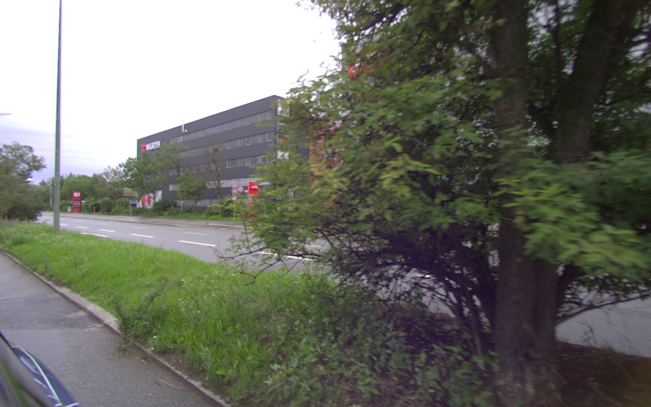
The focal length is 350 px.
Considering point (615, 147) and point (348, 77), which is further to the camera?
point (348, 77)

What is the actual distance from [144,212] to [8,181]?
1044 inches

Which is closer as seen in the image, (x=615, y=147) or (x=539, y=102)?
(x=615, y=147)

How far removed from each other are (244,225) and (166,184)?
31.9 metres

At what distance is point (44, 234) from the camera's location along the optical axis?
38.5 ft

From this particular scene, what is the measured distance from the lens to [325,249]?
12.2 meters

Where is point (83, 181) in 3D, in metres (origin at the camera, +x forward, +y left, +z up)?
(65.80, 45.53, 3.94)

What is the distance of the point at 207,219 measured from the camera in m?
34.4

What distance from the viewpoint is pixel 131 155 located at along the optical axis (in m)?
48.4

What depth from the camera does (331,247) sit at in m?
13.1

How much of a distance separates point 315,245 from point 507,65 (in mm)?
11685

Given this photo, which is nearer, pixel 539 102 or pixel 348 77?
pixel 348 77

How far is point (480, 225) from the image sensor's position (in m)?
2.02

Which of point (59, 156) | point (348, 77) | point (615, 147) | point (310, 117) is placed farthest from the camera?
point (59, 156)

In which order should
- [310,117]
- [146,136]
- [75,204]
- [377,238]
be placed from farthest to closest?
[75,204], [146,136], [377,238], [310,117]

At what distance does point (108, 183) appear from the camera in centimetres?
5942

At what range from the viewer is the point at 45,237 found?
11156mm

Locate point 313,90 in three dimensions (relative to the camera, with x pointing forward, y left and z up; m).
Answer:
(1.70, 0.06, 0.53)

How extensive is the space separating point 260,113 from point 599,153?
2.09 meters

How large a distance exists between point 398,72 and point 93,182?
7892 cm

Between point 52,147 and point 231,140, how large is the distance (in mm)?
28856

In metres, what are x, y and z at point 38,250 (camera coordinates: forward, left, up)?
(7.91, 6.46, -1.03)

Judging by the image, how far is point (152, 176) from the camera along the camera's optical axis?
45.9 meters
